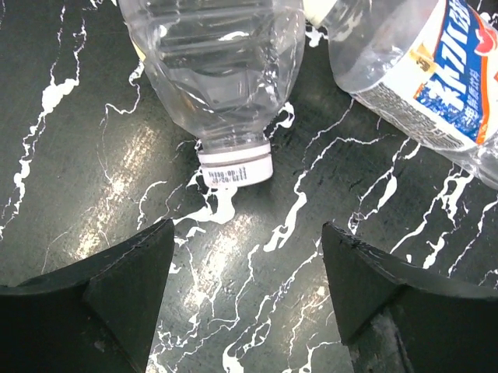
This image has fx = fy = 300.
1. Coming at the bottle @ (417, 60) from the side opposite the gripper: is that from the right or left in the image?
Right
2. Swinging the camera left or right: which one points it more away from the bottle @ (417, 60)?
Left
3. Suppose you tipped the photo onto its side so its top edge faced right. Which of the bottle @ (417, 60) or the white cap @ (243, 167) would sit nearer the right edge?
The bottle
